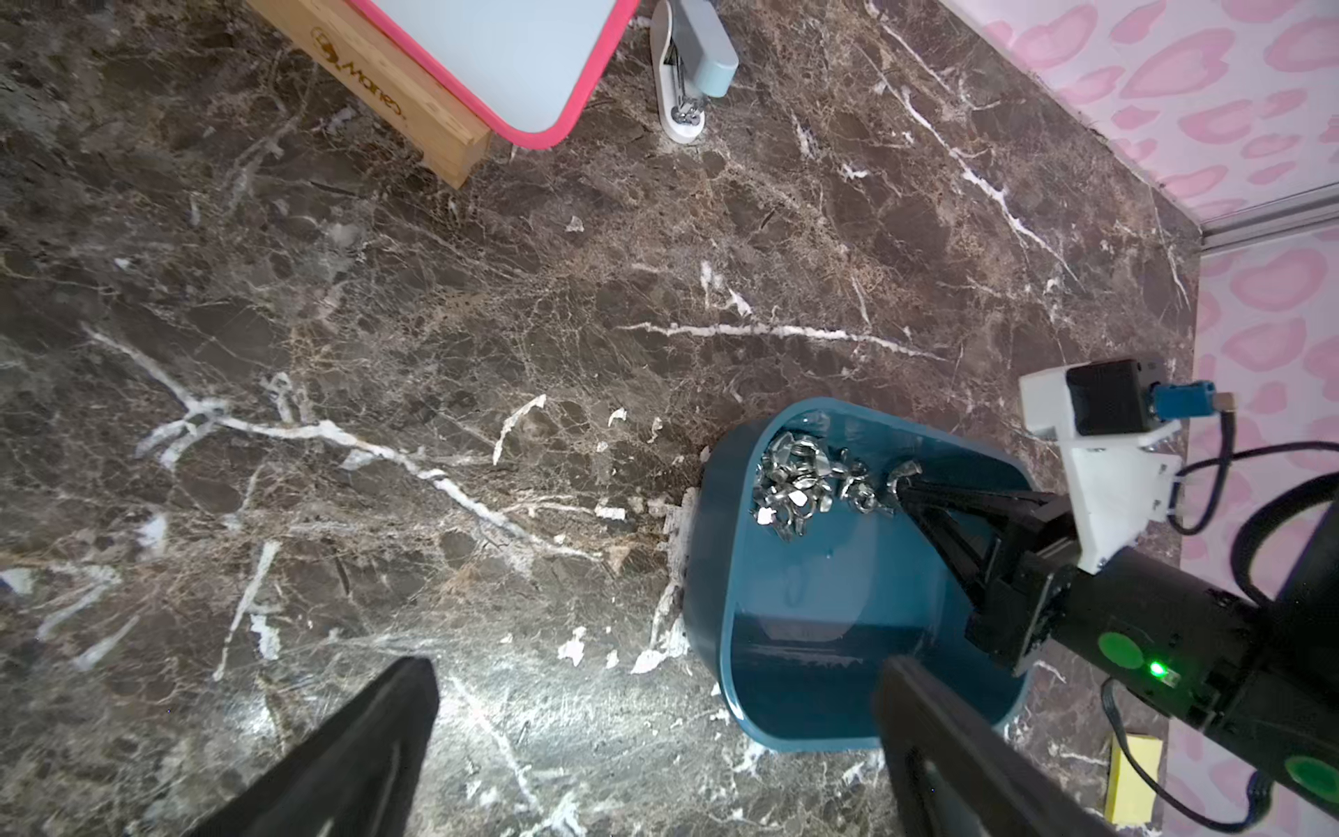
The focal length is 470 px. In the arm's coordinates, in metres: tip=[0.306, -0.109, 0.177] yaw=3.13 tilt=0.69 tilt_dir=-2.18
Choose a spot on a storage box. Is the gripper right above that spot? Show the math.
Storage box: at (708, 579)
Where the gripper would land: (521, 549)
Error right in the image ≈ 0.085 m
Error up in the image ≈ -0.013 m
Image right, in the arm's axes = (cos(yaw), sin(yaw)) = (cos(3.13), sin(3.13)) = (-1.000, 0.012)
Image up, in the arm's axes = (-sin(yaw), cos(yaw)) = (-0.012, -1.000)
Move = error right × image right + error up × image up = 0.085 × (-1.000, 0.012) + (-0.013) × (-0.012, -1.000) = (-0.085, 0.014) m
Target = tip + move = (0.306, -0.109) + (-0.085, 0.014) = (0.221, -0.095) m
Distance to move = √((-0.085)² + 0.014²) = 0.086 m
Lined up (within 0.02 m)? 0.086 ≥ 0.02, so no
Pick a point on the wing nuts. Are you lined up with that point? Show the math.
Wing nuts: at (791, 484)
Where the gripper would land: (521, 549)
Error right in the image ≈ 0.165 m
Error up in the image ≈ 0.029 m
Image right, in the arm's axes = (cos(yaw), sin(yaw)) = (cos(3.13), sin(3.13)) = (-1.000, 0.012)
Image up, in the arm's axes = (-sin(yaw), cos(yaw)) = (-0.012, -1.000)
Move = error right × image right + error up × image up = 0.165 × (-1.000, 0.012) + 0.029 × (-0.012, -1.000) = (-0.165, -0.027) m
Target = tip + move = (0.306, -0.109) + (-0.165, -0.027) = (0.141, -0.136) m
Distance to move = √((-0.165)² + (-0.027)²) = 0.167 m
Lined up (within 0.02 m)? 0.167 ≥ 0.02, so no
